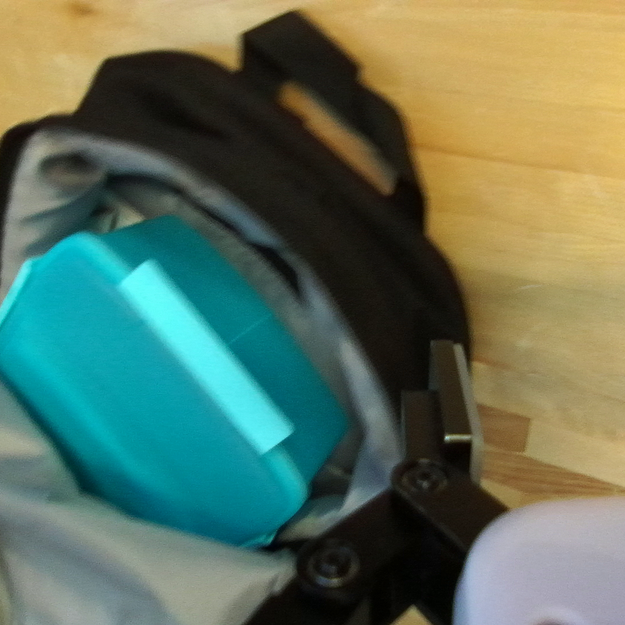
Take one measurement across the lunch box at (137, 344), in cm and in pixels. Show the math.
Real size ≈ 17.9 cm
Opposite edges: (62, 243), (277, 531)
Size in pixels = sqrt((277 - 62)^2 + (531 - 243)^2) = 359 px
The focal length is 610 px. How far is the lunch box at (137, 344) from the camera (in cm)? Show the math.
Depth = focal length * real size / size in pixels = 610 * 17.9 / 359 = 30.4 cm
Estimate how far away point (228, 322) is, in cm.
29.3
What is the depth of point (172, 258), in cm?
29.8
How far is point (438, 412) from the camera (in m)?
0.122
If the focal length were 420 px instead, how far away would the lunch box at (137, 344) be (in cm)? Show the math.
Depth = focal length * real size / size in pixels = 420 * 17.9 / 359 = 20.9 cm
